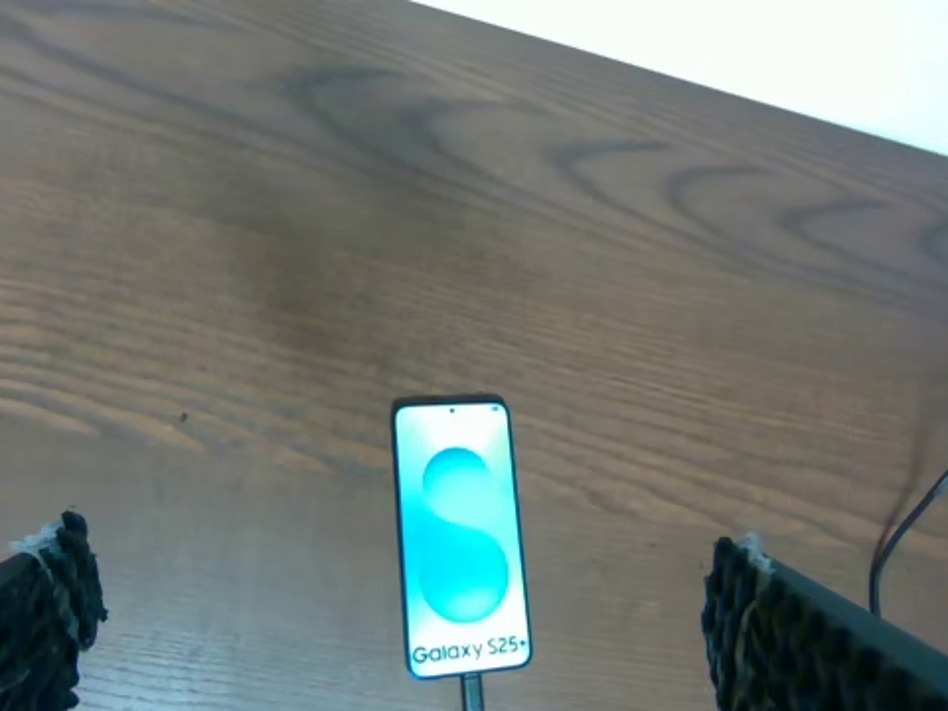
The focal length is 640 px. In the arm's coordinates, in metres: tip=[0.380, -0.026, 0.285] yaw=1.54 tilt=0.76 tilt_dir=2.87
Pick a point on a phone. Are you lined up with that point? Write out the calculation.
Phone: pixel (463, 561)
Spot straight below the gripper: (290, 550)
Offset right in the image ≈ 0.100 m
Offset up in the image ≈ -0.006 m
Image right, in the arm's axes = (cos(yaw), sin(yaw)) = (cos(1.54), sin(1.54)) = (0.031, 1.000)
Image up, in the arm's axes = (-sin(yaw), cos(yaw)) = (-1.000, 0.031)
Move = offset right × image right + offset up × image up = 0.100 × (0.031, 1.000) + (-0.006) × (-1.000, 0.031) = (0.009, 0.100) m
New position = tip + move = (0.380, -0.026) + (0.009, 0.100) = (0.389, 0.074) m
Length of the move = √(0.009² + 0.100²) = 0.100 m
Lined up (within 0.02 m)? 0.100 ≥ 0.02, so no
